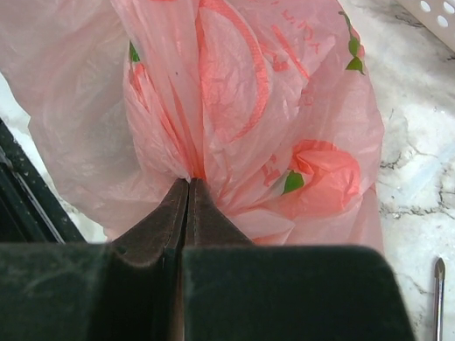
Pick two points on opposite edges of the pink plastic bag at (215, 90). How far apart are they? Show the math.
True span: about 19.5 cm
Edges: (12, 90), (372, 90)
Span in pixels = 372 - 12 = 360 px
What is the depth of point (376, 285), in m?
0.031
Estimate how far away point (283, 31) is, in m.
0.155
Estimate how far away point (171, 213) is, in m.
0.103
